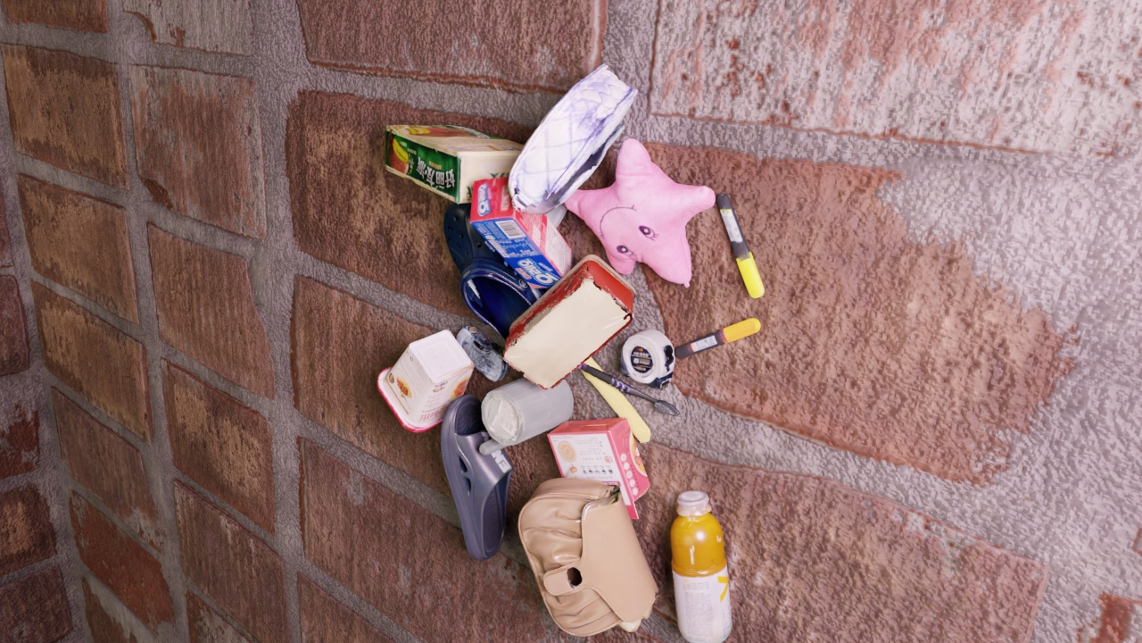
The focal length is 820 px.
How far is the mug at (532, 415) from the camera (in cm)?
113.5
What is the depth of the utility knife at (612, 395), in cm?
108.0
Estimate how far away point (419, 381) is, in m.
1.167
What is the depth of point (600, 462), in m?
1.075
